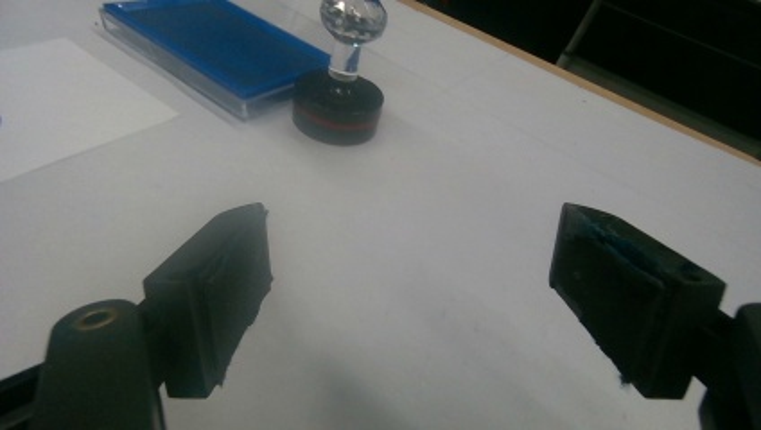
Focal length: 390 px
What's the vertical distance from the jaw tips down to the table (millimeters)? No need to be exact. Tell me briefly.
The drop is 53 mm.

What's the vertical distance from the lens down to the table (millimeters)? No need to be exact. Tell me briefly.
The camera is at 133 mm.

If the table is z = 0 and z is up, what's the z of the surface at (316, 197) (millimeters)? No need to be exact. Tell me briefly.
Its height is 0 mm.

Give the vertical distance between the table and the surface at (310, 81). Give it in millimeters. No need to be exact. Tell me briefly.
Its height is 23 mm.

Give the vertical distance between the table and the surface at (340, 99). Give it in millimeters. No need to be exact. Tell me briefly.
It's 23 mm up.

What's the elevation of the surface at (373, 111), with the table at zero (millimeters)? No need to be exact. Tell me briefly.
Its height is 21 mm.

